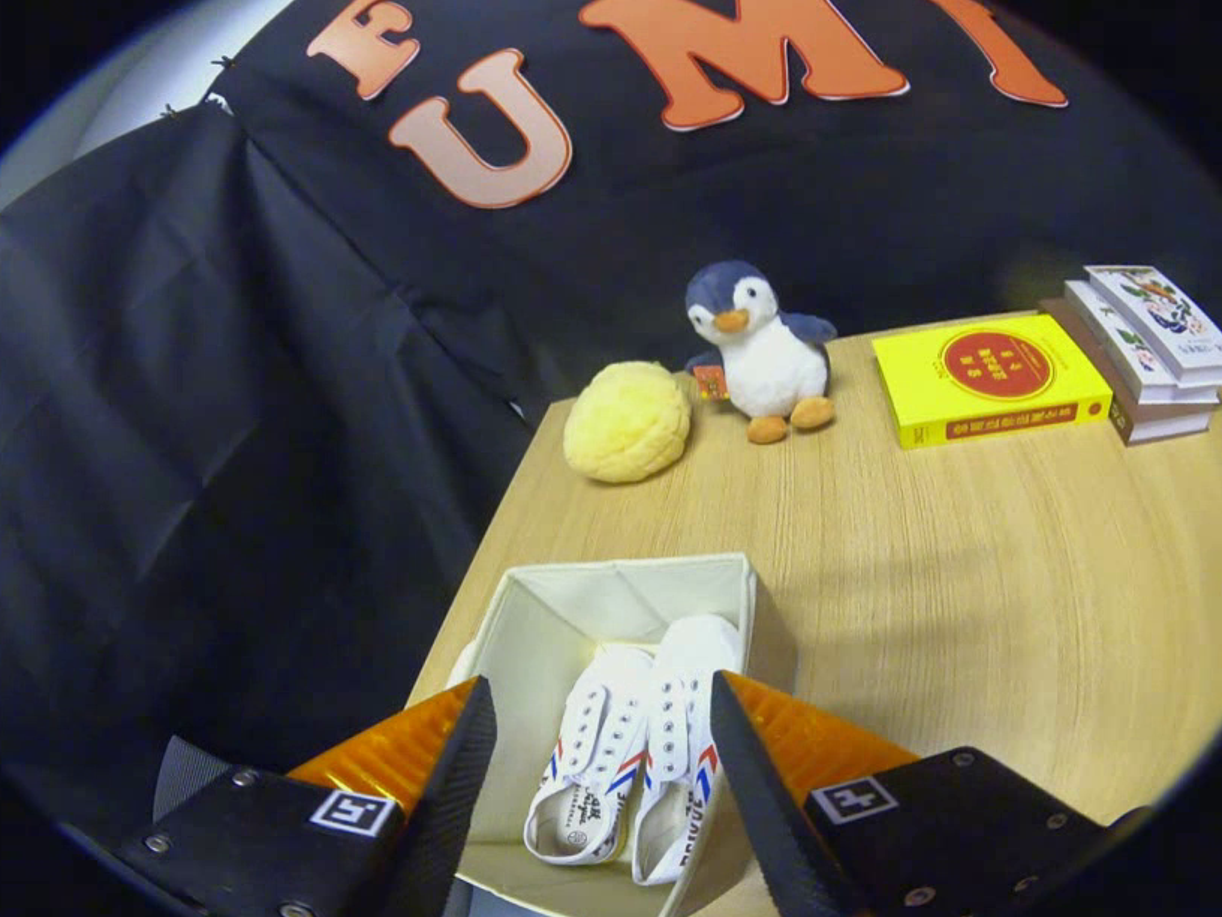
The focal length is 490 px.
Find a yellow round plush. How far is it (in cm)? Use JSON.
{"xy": [626, 429], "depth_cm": 55.9}
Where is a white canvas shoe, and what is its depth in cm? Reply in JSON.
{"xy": [586, 776], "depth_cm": 28.5}
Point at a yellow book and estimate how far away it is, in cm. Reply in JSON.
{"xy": [992, 376], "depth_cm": 37.9}
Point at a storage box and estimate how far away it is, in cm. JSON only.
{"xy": [580, 609], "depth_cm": 37.2}
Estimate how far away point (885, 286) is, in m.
0.593
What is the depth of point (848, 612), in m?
0.364
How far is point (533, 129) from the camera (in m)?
0.566
